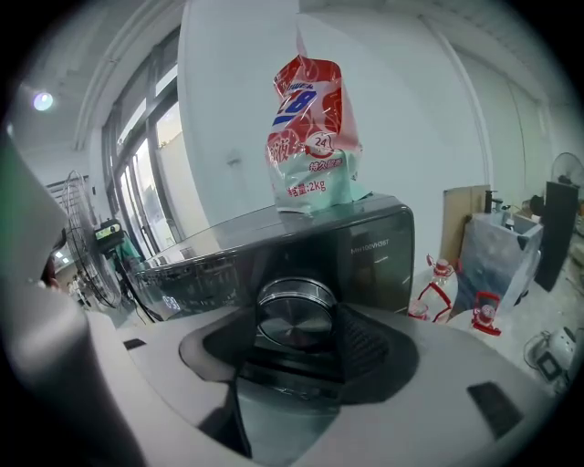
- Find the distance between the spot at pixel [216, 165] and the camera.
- 33.3in
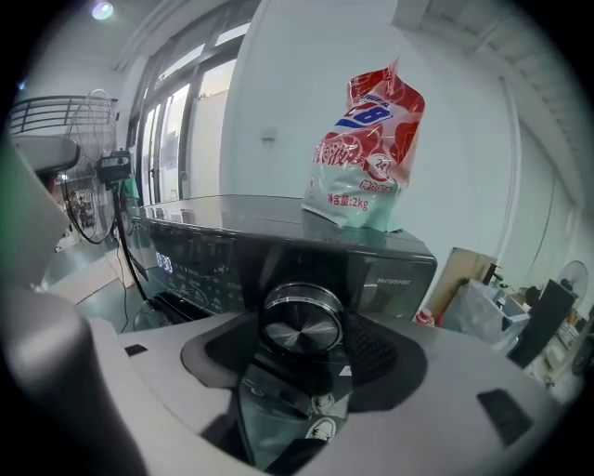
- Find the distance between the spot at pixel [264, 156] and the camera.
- 32.3in
